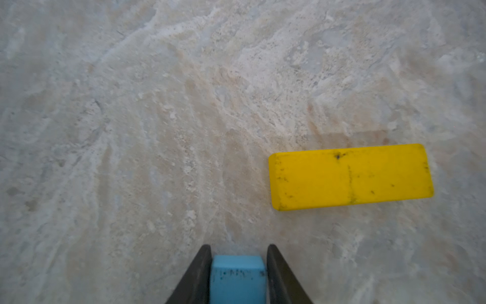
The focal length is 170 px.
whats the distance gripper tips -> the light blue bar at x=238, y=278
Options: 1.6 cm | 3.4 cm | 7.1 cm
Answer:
1.6 cm
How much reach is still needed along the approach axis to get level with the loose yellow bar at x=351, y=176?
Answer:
1.8 cm
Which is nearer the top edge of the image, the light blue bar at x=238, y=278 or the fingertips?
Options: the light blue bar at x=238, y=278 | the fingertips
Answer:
the fingertips
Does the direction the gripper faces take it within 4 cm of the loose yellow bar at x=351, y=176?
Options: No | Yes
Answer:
No
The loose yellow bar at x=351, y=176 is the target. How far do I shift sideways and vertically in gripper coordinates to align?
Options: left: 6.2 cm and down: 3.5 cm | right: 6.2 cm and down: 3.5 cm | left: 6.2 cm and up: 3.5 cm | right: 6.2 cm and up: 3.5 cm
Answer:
right: 6.2 cm and up: 3.5 cm
